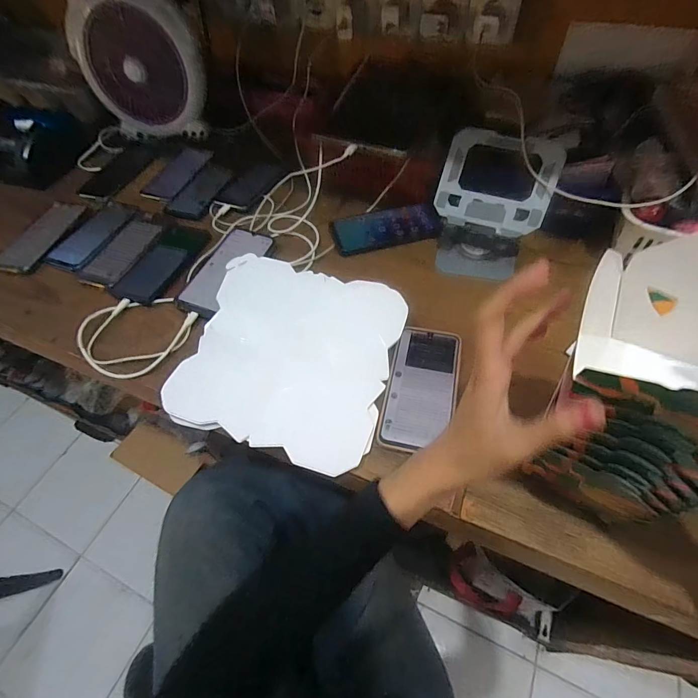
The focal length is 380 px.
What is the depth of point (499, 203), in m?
0.483
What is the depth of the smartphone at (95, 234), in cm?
65.3
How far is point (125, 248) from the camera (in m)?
0.618
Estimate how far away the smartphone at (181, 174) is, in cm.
74.8
